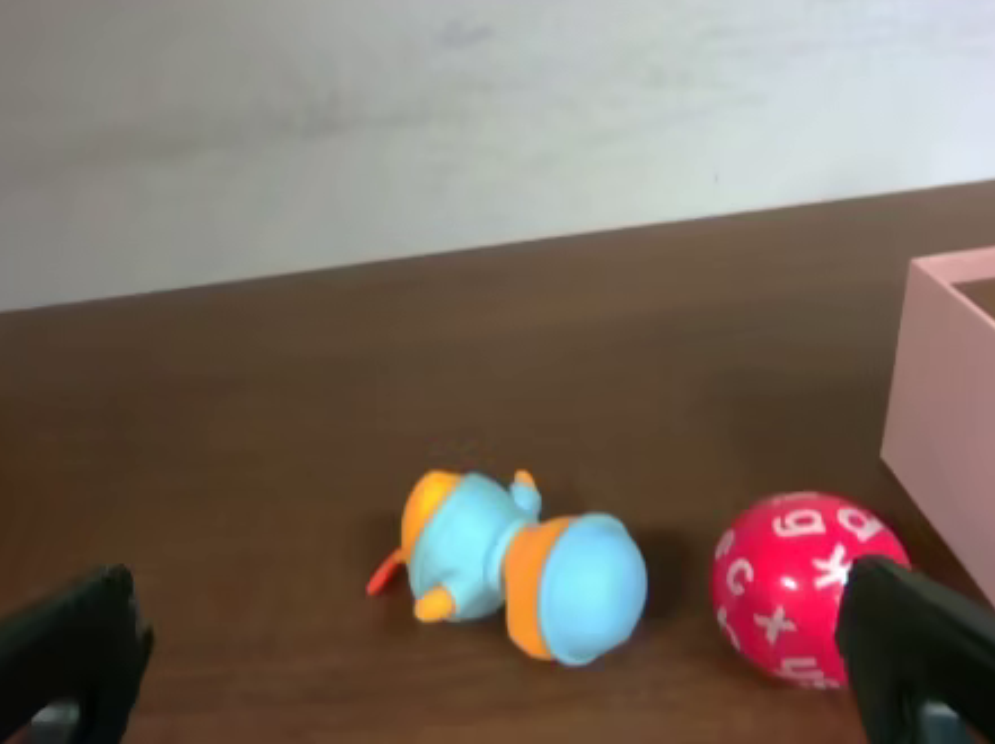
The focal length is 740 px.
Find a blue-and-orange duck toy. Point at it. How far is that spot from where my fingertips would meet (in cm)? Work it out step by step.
Where the fingertips would meet: at (493, 599), depth ≈ 9.5 cm
Blue-and-orange duck toy: at (558, 567), depth ≈ 25.4 cm
Ahead = object depth − fingertip depth = 25.4 − 9.5 = 15.9 cm
Right of the fingertips ≈ 2.1 cm
Down from the fingertips ≈ 4.5 cm
Total distance = √(ahead² + right² + down²) = √(15.9² + 2.1² + 4.5²) = 16.7 cm
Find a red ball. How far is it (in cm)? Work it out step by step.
Position in the image: (790, 548)
Opposite edges: (755, 663), (841, 500)
Apparent size = √((841 − 755)² + (663 − 500)²) = 184 px
Real size ≈ 6.2 cm
Distance = focal length × real size ÷ apparent size = 740 × 6.2 ÷ 184 = 24.9 cm
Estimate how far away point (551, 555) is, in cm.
25.6
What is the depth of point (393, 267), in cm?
61.3
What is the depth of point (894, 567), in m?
0.086
